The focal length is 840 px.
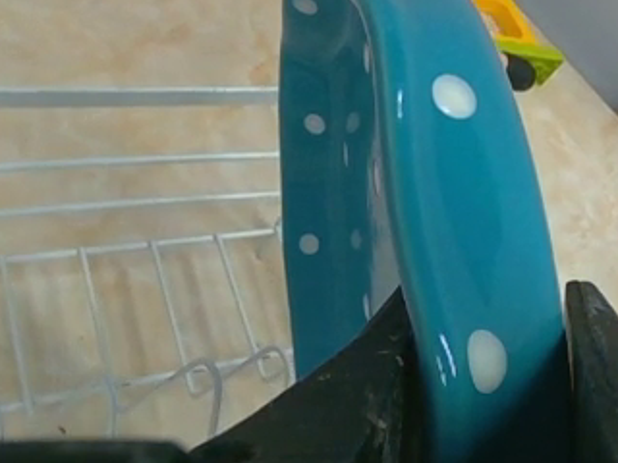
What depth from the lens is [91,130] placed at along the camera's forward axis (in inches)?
17.40

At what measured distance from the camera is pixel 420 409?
0.101 metres

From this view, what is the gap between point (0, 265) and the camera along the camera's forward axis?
1.285ft

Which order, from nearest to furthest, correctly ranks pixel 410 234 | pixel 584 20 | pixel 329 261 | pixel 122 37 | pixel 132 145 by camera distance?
pixel 410 234, pixel 329 261, pixel 132 145, pixel 122 37, pixel 584 20

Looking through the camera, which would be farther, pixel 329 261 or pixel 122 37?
pixel 122 37

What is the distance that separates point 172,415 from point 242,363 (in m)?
0.039

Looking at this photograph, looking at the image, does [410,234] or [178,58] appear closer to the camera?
[410,234]

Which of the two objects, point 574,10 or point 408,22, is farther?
point 574,10

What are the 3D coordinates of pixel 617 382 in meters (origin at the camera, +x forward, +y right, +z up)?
(0.090, 0.034, -0.017)

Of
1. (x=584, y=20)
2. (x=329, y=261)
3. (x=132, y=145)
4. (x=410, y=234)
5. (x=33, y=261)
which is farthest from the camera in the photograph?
(x=584, y=20)

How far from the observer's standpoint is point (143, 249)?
421mm

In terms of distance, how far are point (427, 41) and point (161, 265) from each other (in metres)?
0.316

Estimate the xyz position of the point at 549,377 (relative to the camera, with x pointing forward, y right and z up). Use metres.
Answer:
(0.103, 0.030, -0.019)

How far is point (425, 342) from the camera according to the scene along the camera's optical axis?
0.104 meters

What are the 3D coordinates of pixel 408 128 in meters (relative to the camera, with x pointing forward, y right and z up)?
(0.111, 0.013, 0.014)

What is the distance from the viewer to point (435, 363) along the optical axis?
101 mm

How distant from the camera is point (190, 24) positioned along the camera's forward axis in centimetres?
49.6

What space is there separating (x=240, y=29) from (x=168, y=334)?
19.6cm

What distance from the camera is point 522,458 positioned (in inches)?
3.91

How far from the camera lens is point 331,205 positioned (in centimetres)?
20.6

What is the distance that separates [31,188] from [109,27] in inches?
4.25

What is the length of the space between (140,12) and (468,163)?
409mm
